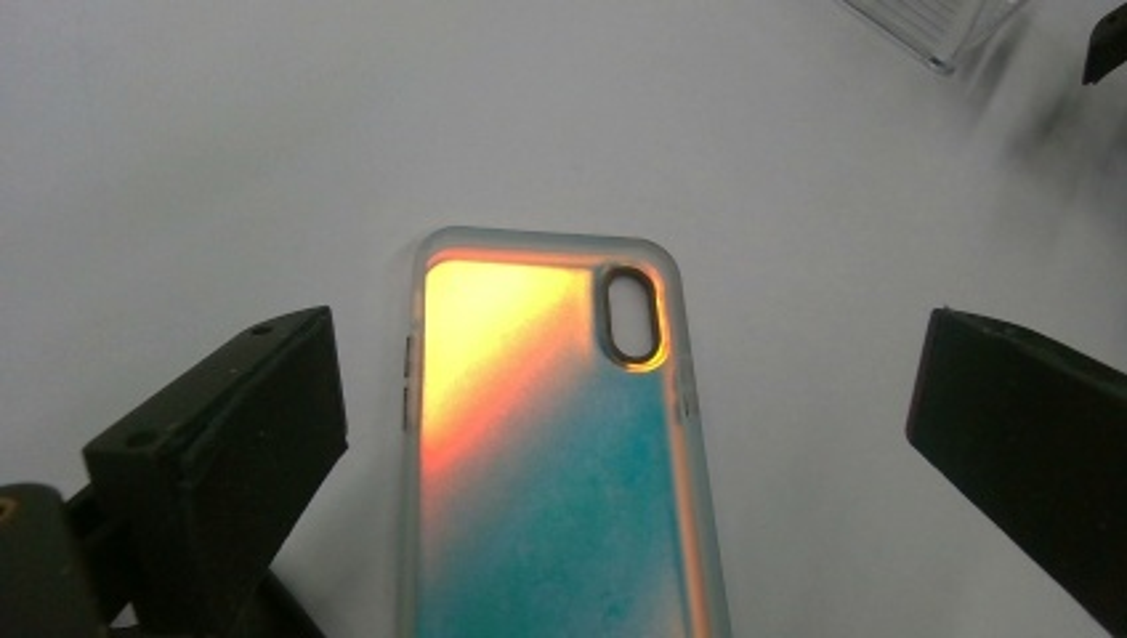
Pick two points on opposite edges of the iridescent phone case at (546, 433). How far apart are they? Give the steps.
Real size ≈ 7.8 cm
Edge pixels: (408, 433), (700, 433)
Apparent size = 700 - 408 = 292 px
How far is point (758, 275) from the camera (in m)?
0.187
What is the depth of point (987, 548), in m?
0.167
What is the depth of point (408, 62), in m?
0.189
